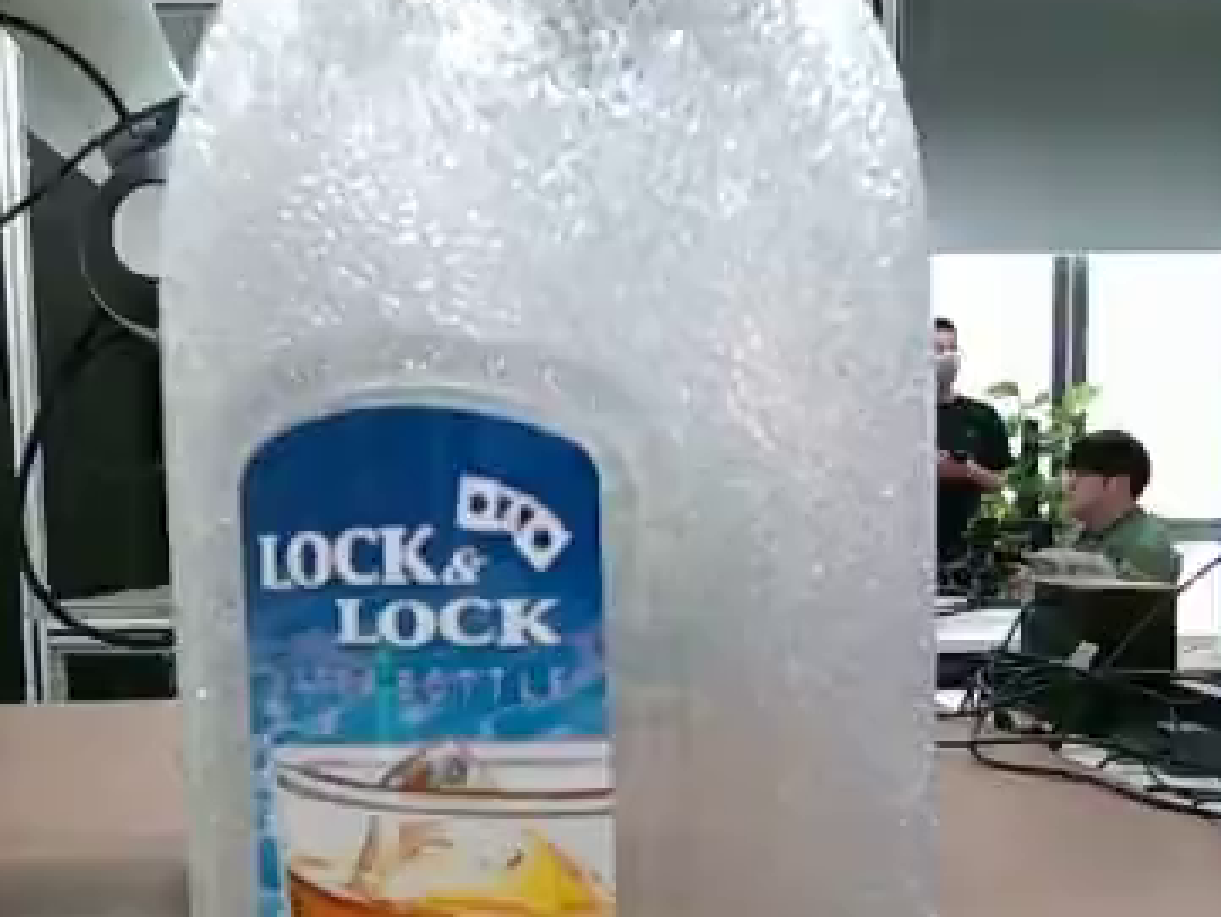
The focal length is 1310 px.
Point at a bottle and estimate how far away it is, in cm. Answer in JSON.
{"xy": [553, 390], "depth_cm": 11.7}
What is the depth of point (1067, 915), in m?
0.564
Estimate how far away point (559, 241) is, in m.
0.118
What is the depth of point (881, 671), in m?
0.136
